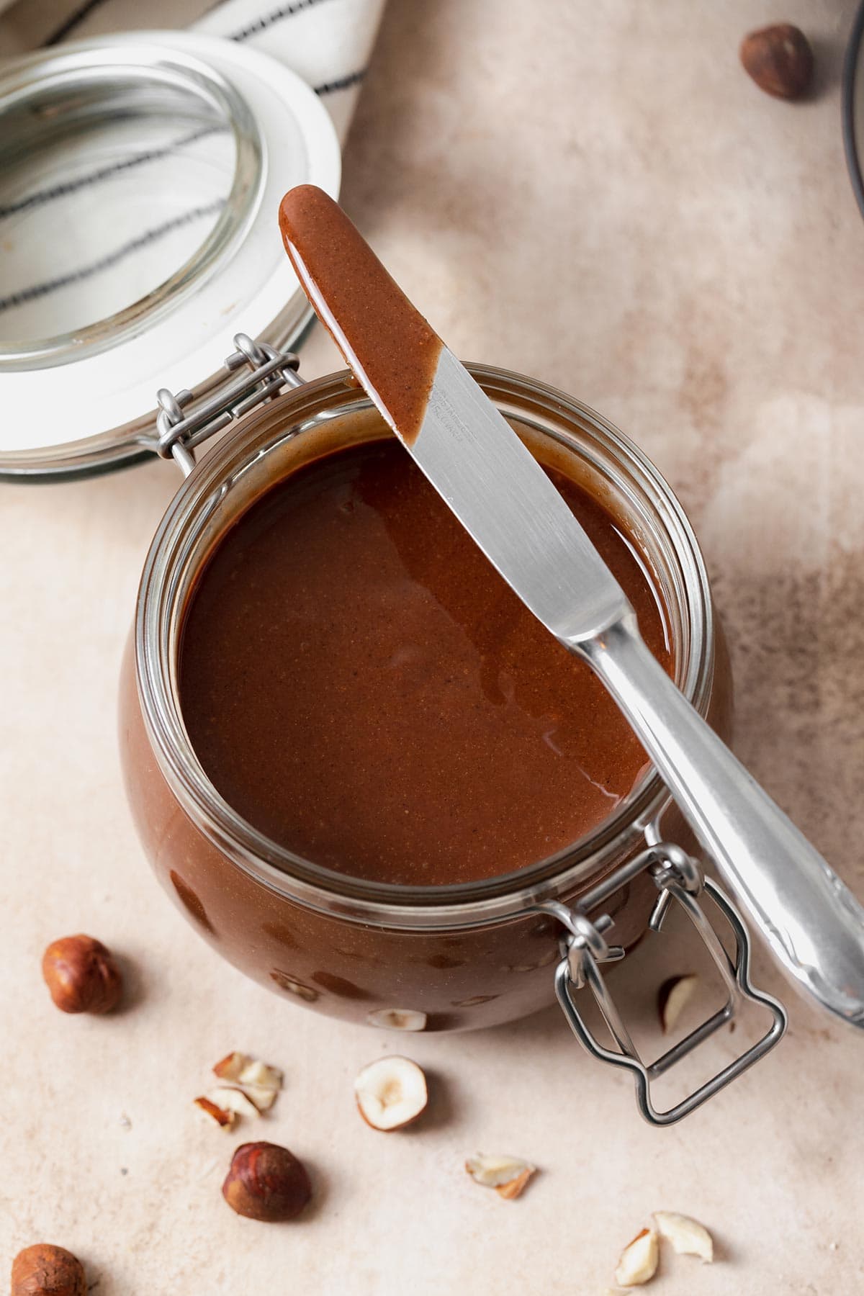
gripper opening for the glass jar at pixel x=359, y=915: 11.7 centimeters
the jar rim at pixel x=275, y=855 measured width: 9.8 centimeters
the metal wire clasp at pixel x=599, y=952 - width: 3.3 centimeters
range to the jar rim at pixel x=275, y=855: 31.4 centimeters
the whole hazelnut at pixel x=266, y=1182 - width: 1.5 centimeters
